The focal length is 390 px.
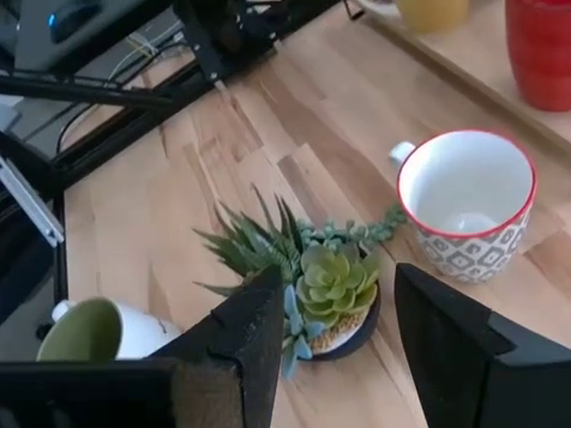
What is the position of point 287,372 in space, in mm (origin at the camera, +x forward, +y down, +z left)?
(259, 105, -2)

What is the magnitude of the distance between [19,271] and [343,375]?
1.14 m

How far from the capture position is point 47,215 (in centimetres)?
58.0

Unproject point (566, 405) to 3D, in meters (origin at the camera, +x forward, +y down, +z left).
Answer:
(0.044, 0.023, -0.034)

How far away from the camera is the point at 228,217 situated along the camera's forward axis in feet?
1.51

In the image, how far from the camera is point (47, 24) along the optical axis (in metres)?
0.88

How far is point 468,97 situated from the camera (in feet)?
1.33

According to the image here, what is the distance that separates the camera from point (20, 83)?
529 millimetres

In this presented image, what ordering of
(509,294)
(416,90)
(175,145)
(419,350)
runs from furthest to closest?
(175,145), (416,90), (509,294), (419,350)

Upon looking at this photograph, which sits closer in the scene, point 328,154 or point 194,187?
point 328,154

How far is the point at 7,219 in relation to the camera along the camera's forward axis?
64.4 centimetres

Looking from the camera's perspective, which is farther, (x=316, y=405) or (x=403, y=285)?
(x=316, y=405)

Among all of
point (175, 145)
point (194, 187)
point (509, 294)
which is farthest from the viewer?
point (175, 145)

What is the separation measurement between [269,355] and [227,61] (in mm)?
586

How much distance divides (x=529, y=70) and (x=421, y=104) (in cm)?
15.3

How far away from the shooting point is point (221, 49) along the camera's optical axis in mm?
609

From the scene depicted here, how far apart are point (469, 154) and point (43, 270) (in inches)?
49.74

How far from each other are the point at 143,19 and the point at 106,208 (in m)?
0.47

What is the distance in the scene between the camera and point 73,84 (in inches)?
22.06

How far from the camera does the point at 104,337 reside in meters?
0.38

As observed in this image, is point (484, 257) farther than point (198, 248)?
No

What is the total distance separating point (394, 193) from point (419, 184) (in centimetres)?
10.6

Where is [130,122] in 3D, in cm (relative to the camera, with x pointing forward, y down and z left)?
(63.2, -14.5, 24.7)
